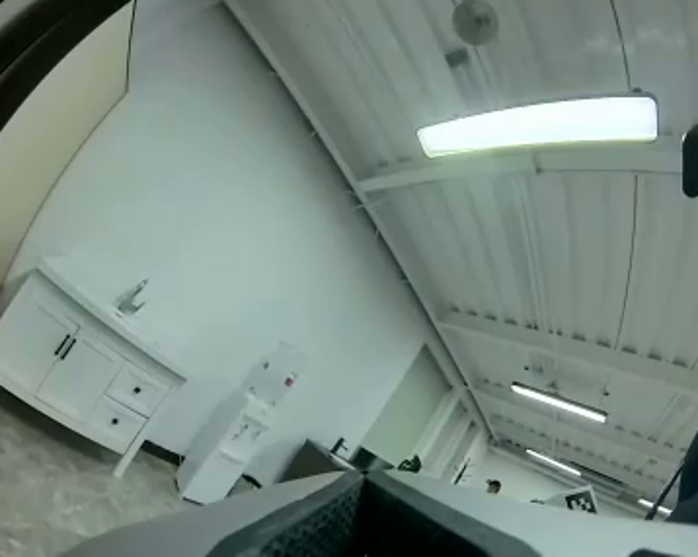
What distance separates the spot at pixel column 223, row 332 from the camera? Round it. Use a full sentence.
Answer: The spot at pixel column 223, row 332 has a depth from the camera of 2.13 m.
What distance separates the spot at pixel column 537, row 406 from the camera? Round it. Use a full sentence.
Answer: The spot at pixel column 537, row 406 has a depth from the camera of 3.63 m.
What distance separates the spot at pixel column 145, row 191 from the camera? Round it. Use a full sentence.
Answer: The spot at pixel column 145, row 191 has a depth from the camera of 1.73 m.
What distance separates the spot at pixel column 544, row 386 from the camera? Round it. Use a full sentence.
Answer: The spot at pixel column 544, row 386 has a depth from the camera of 3.40 m.
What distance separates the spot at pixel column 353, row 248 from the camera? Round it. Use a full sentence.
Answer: The spot at pixel column 353, row 248 has a depth from the camera of 2.87 m.
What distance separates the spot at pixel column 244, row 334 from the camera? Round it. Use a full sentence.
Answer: The spot at pixel column 244, row 334 has a depth from the camera of 2.24 m.
